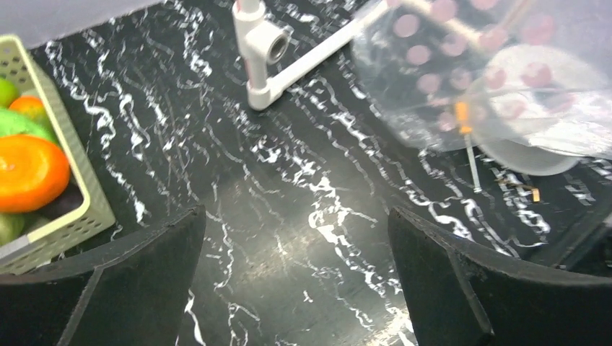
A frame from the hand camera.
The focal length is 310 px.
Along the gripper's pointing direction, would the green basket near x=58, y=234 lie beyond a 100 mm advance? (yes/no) No
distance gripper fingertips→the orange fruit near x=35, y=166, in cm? ~31.0 cm
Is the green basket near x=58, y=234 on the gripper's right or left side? Left
